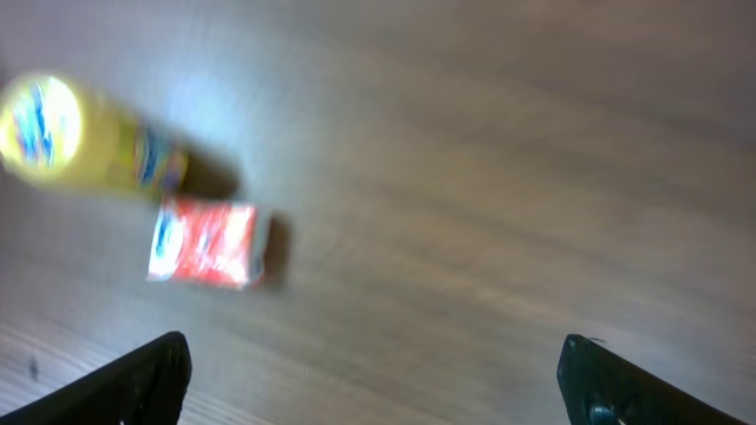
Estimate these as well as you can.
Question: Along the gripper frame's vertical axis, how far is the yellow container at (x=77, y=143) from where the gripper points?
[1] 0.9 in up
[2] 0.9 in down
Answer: 1

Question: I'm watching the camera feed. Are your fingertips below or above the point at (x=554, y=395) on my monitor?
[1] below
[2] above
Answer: 2

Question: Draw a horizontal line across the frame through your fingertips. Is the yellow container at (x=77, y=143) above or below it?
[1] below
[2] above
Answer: 2

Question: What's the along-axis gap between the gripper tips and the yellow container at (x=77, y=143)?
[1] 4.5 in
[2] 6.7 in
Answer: 1

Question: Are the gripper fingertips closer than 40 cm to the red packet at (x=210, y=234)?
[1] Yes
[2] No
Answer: 1

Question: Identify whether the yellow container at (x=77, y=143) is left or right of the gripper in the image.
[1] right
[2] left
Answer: 2

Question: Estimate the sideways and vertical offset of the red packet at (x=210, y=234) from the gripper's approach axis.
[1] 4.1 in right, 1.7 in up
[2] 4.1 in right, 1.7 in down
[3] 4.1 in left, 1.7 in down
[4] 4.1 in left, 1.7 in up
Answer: 3

